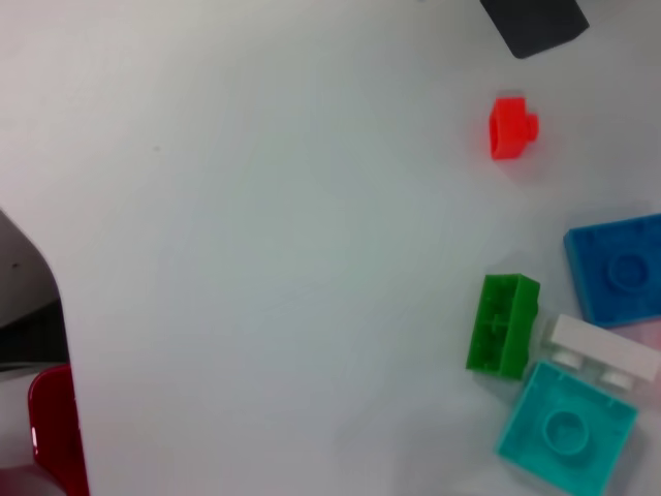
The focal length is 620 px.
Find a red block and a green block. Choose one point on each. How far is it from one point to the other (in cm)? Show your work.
Red block: pixel (512, 126), depth ≈ 20.6 cm
Green block: pixel (508, 300), depth ≈ 20.1 cm
Gap across the image ≈ 5.7 cm
Depth gap = 20.6 - 20.1 = 0.5 cm
Distance = sqrt(gap across the image^2 + depth gap^2) = sqrt(5.7^2 + 0.5^2) = 5.7 cm
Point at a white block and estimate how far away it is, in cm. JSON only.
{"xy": [627, 361], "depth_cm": 18.7}
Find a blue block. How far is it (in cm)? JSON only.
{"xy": [568, 429], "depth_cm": 18.9}
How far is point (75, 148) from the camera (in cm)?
23.5
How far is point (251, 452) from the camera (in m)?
0.204
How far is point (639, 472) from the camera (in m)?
0.193
